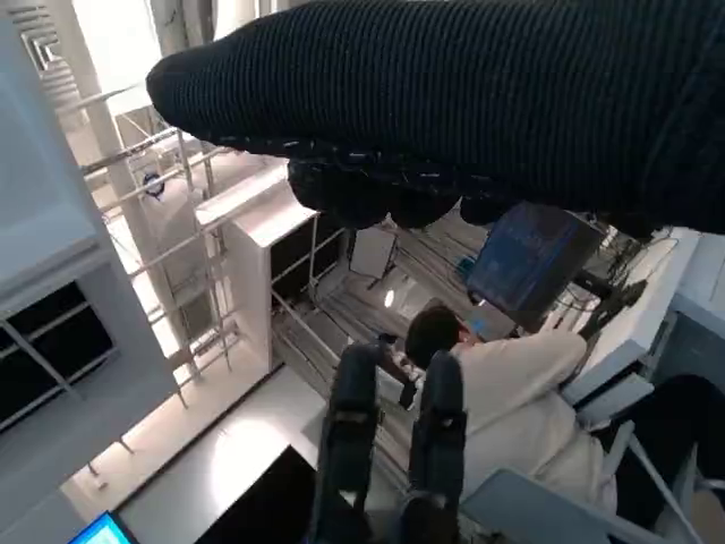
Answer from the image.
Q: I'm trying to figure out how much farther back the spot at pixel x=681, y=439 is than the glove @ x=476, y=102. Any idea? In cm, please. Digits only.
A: 103.1
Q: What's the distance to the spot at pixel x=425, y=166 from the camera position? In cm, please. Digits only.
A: 6.9
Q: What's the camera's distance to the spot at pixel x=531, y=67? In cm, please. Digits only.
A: 5.8
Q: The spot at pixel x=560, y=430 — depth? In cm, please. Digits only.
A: 96.2
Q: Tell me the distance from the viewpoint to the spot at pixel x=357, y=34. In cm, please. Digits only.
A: 6.5
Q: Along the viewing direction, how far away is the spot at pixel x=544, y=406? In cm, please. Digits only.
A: 95.9
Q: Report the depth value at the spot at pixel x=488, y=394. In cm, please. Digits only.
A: 92.3
